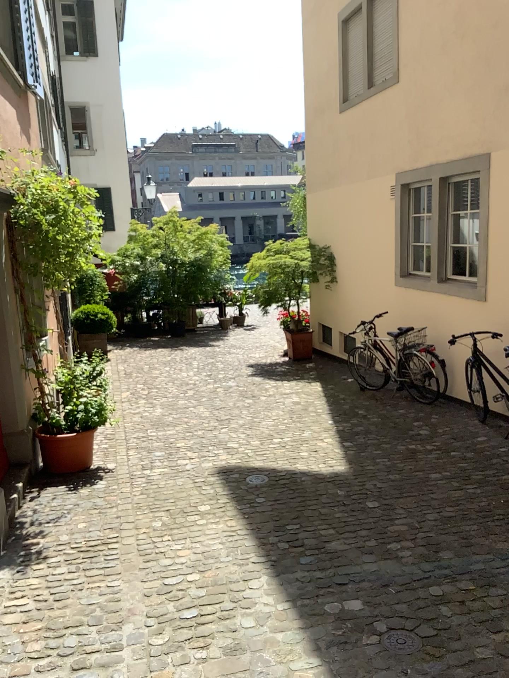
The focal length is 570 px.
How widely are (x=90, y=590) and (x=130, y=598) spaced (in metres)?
0.25

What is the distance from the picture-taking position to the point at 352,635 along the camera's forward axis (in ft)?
8.75

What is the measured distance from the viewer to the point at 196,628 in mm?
2781

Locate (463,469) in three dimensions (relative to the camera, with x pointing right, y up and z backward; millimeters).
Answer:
(1707, -1081, -4641)

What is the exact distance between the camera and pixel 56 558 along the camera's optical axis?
3473 millimetres

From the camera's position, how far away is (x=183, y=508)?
4074 millimetres

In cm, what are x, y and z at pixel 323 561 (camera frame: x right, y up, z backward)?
(40, -132, -334)

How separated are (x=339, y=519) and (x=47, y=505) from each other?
214 centimetres

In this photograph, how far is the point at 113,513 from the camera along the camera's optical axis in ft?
13.2

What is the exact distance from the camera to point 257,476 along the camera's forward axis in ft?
15.2

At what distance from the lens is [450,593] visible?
9.71 feet

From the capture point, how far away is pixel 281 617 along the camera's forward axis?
283cm

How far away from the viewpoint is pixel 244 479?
15.0 ft

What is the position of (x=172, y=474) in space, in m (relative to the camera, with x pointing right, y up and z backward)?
(-0.69, -1.13, -4.68)
